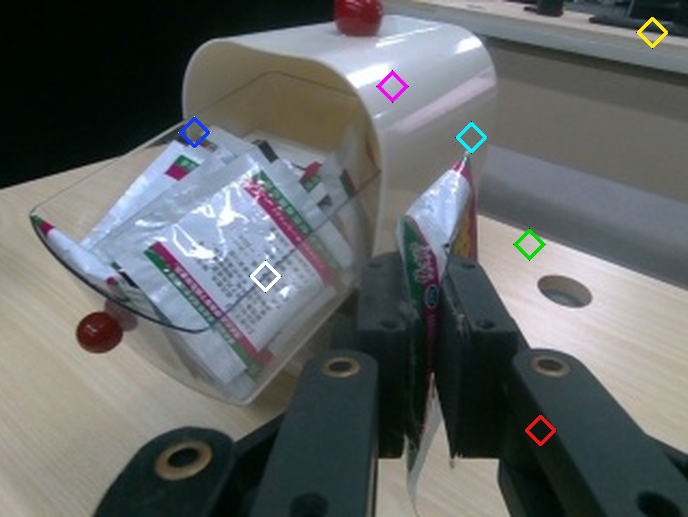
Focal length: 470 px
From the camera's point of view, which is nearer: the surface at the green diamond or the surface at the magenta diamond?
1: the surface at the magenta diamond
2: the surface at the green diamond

1

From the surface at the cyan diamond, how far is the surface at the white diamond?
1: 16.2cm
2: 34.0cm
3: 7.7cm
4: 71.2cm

1

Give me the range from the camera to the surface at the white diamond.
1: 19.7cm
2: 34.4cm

1

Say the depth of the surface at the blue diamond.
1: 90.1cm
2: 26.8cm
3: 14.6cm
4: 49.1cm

2

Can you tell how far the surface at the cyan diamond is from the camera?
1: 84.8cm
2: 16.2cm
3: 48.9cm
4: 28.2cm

4

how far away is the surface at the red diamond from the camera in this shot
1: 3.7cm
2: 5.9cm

2

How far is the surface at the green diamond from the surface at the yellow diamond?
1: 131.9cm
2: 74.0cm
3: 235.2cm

1

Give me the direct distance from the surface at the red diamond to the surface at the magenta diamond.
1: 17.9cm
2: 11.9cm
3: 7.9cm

1

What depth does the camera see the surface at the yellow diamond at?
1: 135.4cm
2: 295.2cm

1

